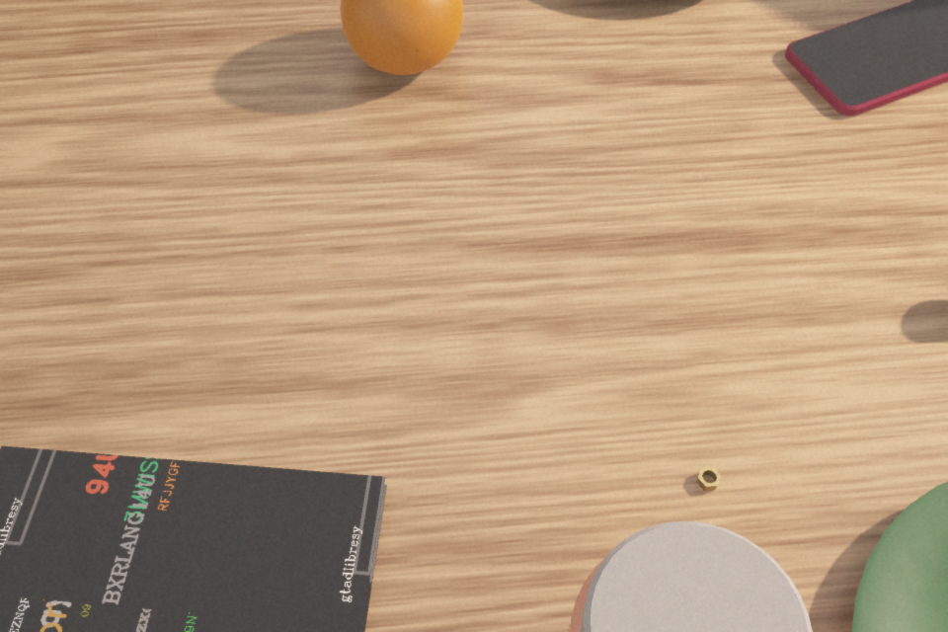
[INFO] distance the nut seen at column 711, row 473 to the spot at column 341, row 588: 18.2 cm
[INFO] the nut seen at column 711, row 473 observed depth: 46.6 cm
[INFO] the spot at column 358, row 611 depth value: 42.2 cm
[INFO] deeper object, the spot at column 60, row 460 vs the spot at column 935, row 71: the spot at column 935, row 71
